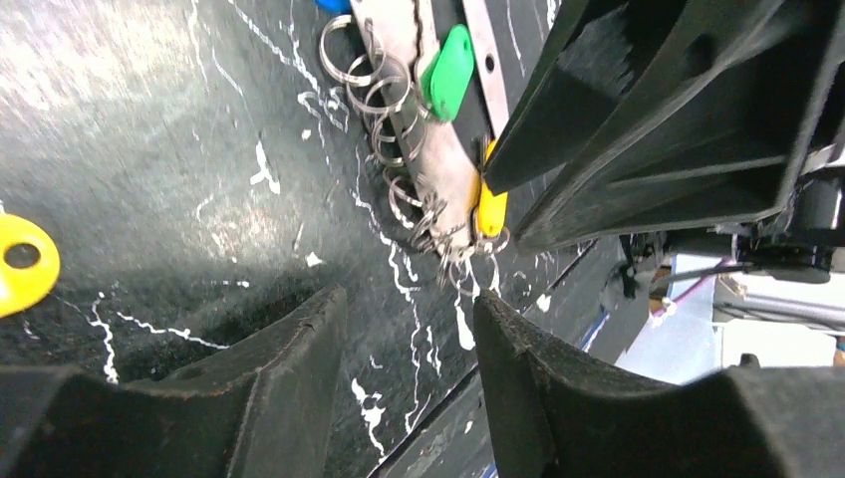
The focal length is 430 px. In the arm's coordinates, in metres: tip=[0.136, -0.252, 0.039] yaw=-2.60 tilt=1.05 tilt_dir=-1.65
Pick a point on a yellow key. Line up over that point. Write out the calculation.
Yellow key: at (27, 283)
Spot straight below the gripper: (360, 284)
Error right in the image ≈ -0.097 m
Error up in the image ≈ 0.013 m
Image right, in the arm's axes = (cos(yaw), sin(yaw)) = (cos(-2.60), sin(-2.60)) = (-0.857, -0.516)
Image up, in the arm's axes = (-sin(yaw), cos(yaw)) = (0.516, -0.857)
Move = error right × image right + error up × image up = -0.097 × (-0.857, -0.516) + 0.013 × (0.516, -0.857) = (0.090, 0.039) m
New position = tip + move = (0.136, -0.252) + (0.090, 0.039) = (0.226, -0.213) m
Distance to move = √(0.090² + 0.039²) = 0.098 m
Lined up to begin with (within 0.02 m)? 0.098 ≥ 0.02, so no
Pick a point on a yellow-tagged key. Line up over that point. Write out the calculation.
Yellow-tagged key: at (488, 216)
Spot straight below the gripper: (360, 284)
Error right in the image ≈ 0.074 m
Error up in the image ≈ 0.024 m
Image right, in the arm's axes = (cos(yaw), sin(yaw)) = (cos(-2.60), sin(-2.60)) = (-0.857, -0.516)
Image up, in the arm's axes = (-sin(yaw), cos(yaw)) = (0.516, -0.857)
Move = error right × image right + error up × image up = 0.074 × (-0.857, -0.516) + 0.024 × (0.516, -0.857) = (-0.051, -0.059) m
New position = tip + move = (0.136, -0.252) + (-0.051, -0.059) = (0.085, -0.311) m
Distance to move = √((-0.051)² + (-0.059)²) = 0.078 m
Lined up to begin with (within 0.02 m)? 0.078 ≥ 0.02, so no
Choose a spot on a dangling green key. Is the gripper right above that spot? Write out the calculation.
Dangling green key: at (444, 82)
Spot straight below the gripper: (360, 284)
Error right in the image ≈ 0.036 m
Error up in the image ≈ 0.081 m
Image right, in the arm's axes = (cos(yaw), sin(yaw)) = (cos(-2.60), sin(-2.60)) = (-0.857, -0.516)
Image up, in the arm's axes = (-sin(yaw), cos(yaw)) = (0.516, -0.857)
Move = error right × image right + error up × image up = 0.036 × (-0.857, -0.516) + 0.081 × (0.516, -0.857) = (0.011, -0.088) m
New position = tip + move = (0.136, -0.252) + (0.011, -0.088) = (0.147, -0.340) m
Distance to move = √(0.011² + (-0.088)²) = 0.089 m
Lined up (within 0.02 m)? 0.089 ≥ 0.02, so no
